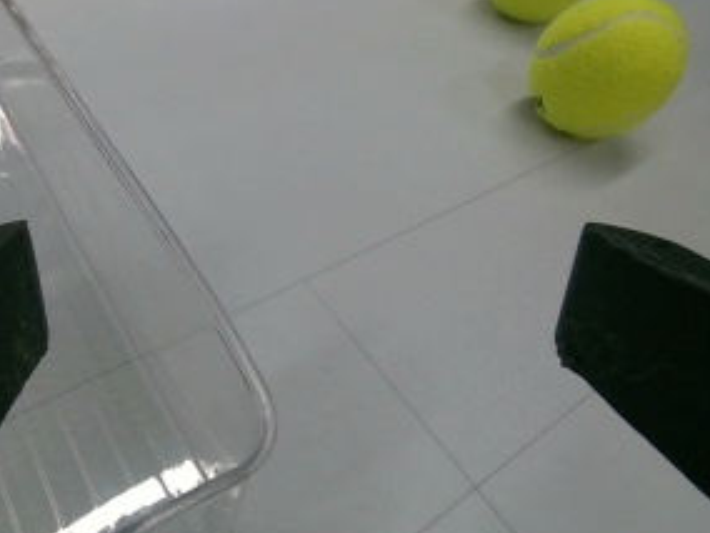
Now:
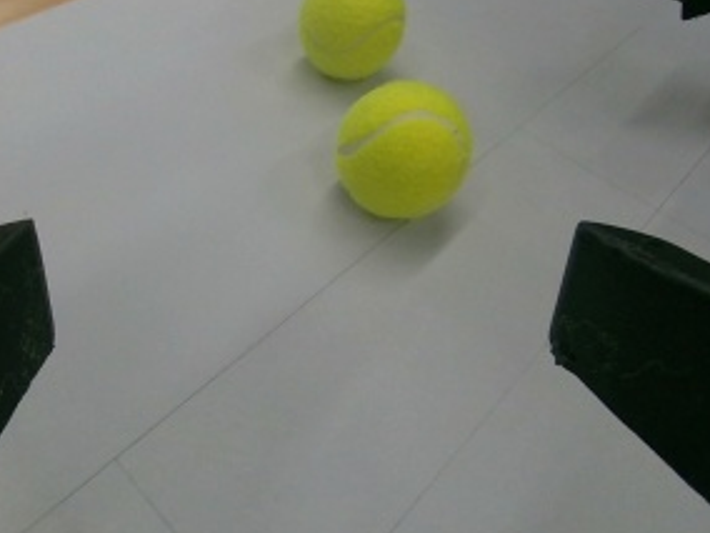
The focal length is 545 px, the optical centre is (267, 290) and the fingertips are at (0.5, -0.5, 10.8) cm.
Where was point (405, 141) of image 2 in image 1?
[628, 39]
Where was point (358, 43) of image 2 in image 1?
out of view
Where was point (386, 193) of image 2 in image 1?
[589, 96]
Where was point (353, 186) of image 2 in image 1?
[550, 90]
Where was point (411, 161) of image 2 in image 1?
[630, 60]
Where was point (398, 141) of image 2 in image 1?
[621, 38]
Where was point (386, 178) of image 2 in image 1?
[596, 78]
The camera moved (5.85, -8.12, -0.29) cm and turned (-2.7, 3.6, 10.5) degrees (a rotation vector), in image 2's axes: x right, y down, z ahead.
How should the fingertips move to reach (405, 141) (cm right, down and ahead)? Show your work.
Same point in image 1: (628, 39)
Lens distortion: small
Corrected for the turn = (628, 39) rotated by (2.7, -3.6, -10.5) degrees = (537, -41)
Parallax in y = -41 - 141 = -182 px
Pixels from centre = -41 - 290 = -331 px
Depth = (focal length * move down - pixels from centre * move ahead) / parallax = (545 * (-8.12) - (-331) * (-0.29)) / (-182) = (-4425.4 - 95.99) / (-182) = -4521.39 / (-182) = 24.8 cm
Right of the camera = (x - centre x) * depth / focal length = (405 - 267) * 24.8 / 545 = 6.3 cm
Down from the camera = (y - centre y) * depth / focal length = (141 - 290) * 24.8 / 545 = -6.8 cm
From the fingertips = (right, down, depth) - fingertips = (6.3, -6.8, 24.8) - (0.5, -0.5, 10.8) = (5.8, -6.3, 14.0) cm
Is that point where the fingertips would close? no
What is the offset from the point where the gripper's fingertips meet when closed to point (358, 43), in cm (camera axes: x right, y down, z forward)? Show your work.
Same point in image 1: out of view, so can't triangulate
Depth ~ 31.9 cm
Right of the camera ~ 5.4 cm
Down from the camera ~ -14.6 cm
From the fingertips = (right, down, depth) - fingertips = (5.4, -14.6, 31.9) - (0.5, -0.5, 10.8) = (4.9, -14.1, 21.1) cm
Is that point where the fingertips would close? no
